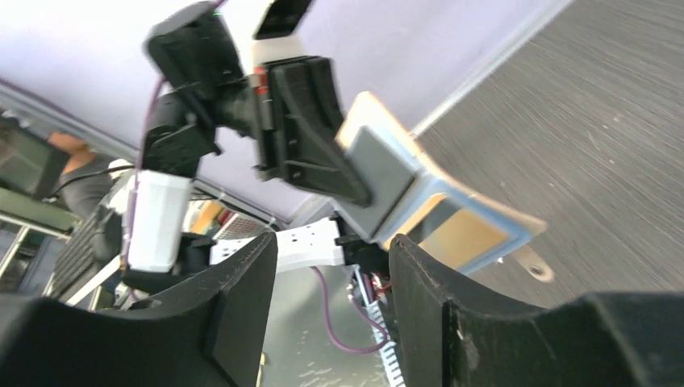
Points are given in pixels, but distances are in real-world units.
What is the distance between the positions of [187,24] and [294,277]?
2.014 feet

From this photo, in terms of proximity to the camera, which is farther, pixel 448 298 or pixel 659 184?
pixel 659 184

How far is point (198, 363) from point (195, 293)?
0.067 ft

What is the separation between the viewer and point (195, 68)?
0.303 m

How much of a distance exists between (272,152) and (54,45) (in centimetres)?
51.5

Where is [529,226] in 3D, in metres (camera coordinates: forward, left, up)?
(0.226, -0.125, -0.019)

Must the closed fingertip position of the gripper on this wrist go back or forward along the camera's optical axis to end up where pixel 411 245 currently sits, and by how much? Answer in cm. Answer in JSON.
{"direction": "back", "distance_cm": 2.6}

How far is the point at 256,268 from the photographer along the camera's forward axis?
11.0 centimetres

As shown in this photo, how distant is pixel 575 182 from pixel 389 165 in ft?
1.177

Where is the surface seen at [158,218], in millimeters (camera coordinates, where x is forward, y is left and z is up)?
(414, 213, -25)

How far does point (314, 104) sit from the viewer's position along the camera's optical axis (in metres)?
0.271

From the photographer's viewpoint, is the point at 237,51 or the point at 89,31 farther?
the point at 89,31

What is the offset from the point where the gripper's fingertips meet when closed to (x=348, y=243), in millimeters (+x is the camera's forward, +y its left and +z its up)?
(358, -19, -48)

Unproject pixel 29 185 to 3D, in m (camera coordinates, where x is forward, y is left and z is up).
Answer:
(0.651, 0.582, 0.023)

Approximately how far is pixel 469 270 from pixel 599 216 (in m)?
0.277

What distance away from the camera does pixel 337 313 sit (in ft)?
2.168

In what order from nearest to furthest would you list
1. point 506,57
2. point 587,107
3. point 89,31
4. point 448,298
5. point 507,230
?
point 448,298 < point 507,230 < point 587,107 < point 89,31 < point 506,57

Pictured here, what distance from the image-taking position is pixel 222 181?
2.653 ft

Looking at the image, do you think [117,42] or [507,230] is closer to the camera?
[507,230]

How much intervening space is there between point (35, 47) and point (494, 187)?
760 mm

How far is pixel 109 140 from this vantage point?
65.8 centimetres

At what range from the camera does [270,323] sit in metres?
0.786

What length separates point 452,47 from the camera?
707 millimetres

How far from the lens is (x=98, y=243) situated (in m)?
0.599

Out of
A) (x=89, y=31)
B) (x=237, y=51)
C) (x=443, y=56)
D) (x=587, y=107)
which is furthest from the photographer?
(x=443, y=56)

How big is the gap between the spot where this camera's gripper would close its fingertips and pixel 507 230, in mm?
140

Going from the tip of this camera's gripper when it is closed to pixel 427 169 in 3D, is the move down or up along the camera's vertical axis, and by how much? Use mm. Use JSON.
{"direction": "up", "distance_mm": 36}
